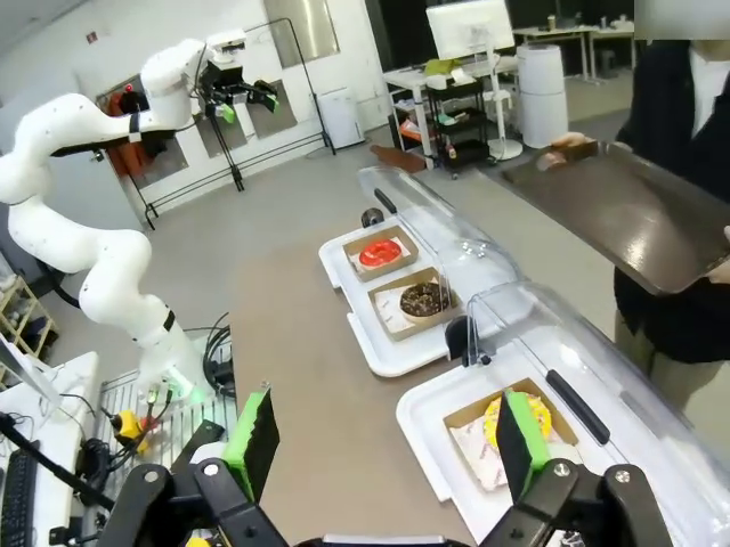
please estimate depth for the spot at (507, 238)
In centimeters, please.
About 226.1 cm.
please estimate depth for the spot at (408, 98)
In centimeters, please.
About 332.6 cm.
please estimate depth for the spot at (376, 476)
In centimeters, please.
About 53.6 cm.
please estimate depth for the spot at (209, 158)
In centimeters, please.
About 372.1 cm.
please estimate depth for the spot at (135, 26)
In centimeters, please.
About 278.0 cm.
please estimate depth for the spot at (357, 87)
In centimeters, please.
About 389.2 cm.
